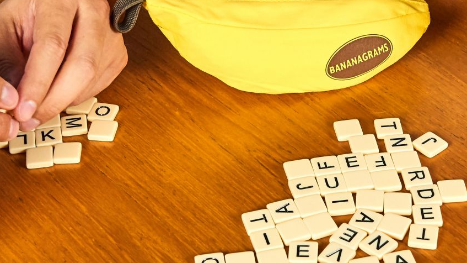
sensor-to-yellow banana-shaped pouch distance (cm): 75
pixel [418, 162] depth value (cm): 74
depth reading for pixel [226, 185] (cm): 73
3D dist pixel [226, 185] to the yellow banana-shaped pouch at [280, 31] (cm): 12
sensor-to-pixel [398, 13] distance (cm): 78
